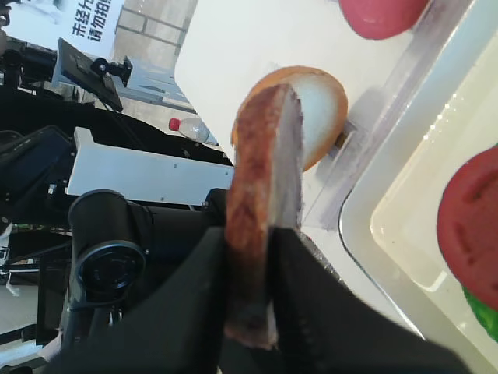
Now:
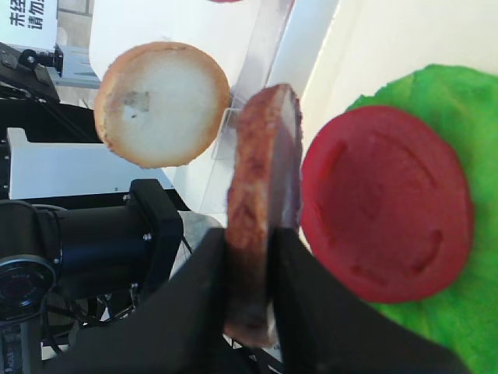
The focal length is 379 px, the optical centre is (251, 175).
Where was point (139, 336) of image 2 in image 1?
on the gripper
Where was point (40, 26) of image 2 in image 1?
[99, 39]
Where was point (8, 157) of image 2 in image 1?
[73, 154]
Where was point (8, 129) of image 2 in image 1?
[77, 128]
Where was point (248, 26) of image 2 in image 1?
[372, 62]
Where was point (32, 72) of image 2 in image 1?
[100, 79]
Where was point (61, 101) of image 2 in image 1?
[123, 109]
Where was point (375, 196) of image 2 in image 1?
out of view
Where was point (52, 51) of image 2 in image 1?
[121, 62]
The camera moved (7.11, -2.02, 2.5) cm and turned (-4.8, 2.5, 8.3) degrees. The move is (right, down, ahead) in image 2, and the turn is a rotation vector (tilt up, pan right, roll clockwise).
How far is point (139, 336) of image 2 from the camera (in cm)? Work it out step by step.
Match in image 1: it moves with the camera, so can't triangulate
Depth by eye ≈ 6.3 cm
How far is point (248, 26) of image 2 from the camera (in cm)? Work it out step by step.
Match in image 1: (372, 62)
Lens distortion: small
Without the rotation = (372, 62) rotated by (4.8, -2.5, -8.3) degrees = (337, 13)
Disparity in x = 337 - 248 = 89 px
Pixels from centre = 337 - 251 = 86 px
Depth = (focal length * move right - pixels from centre * move ahead) / disparity = (379 * 7.11 - 86 * 2.5) / 89 = (2694.69 - 215) / 89 = 2479.69 / 89 = 27.9 cm
